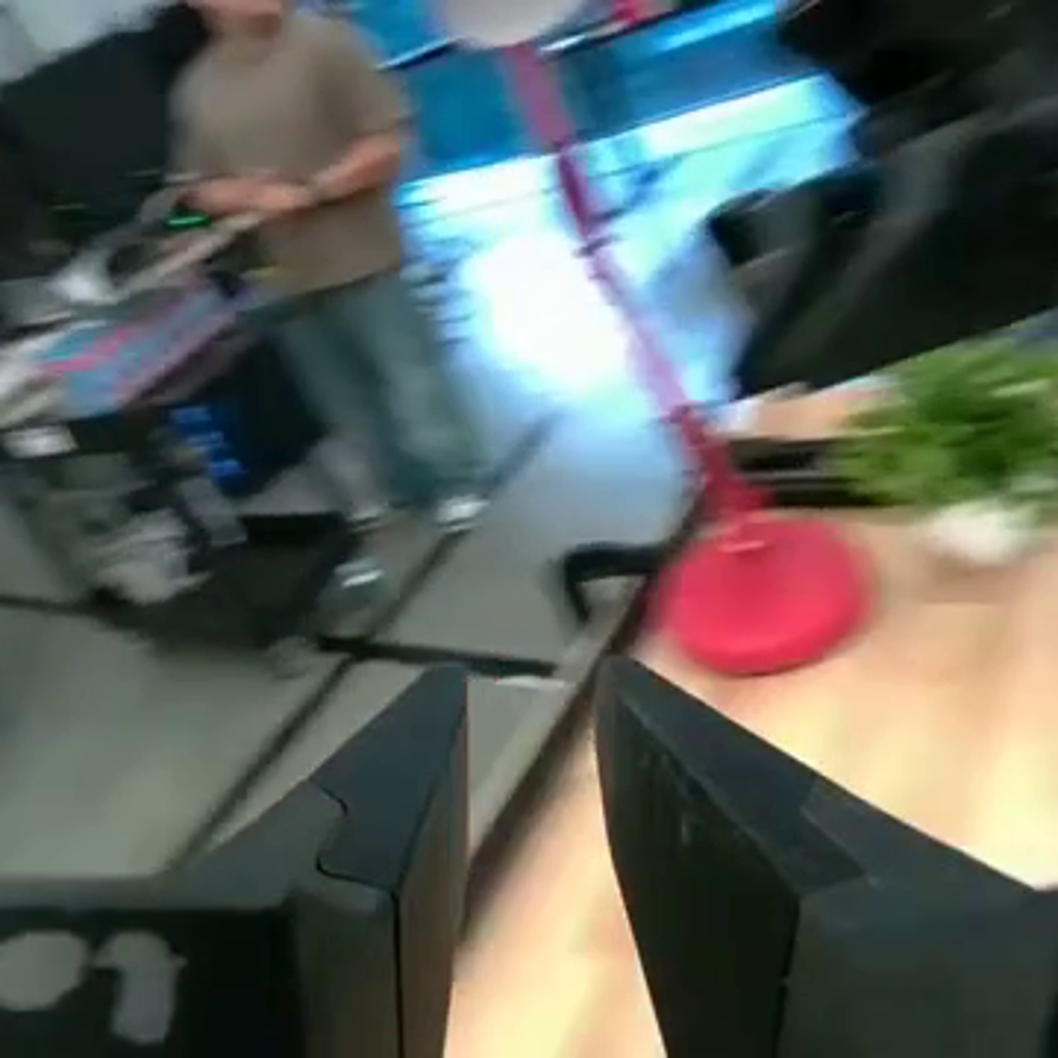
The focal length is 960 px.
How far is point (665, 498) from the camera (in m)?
2.535
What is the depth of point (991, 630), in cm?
59.9
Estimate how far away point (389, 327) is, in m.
2.420
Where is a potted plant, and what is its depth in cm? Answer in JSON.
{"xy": [959, 445], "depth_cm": 57.7}
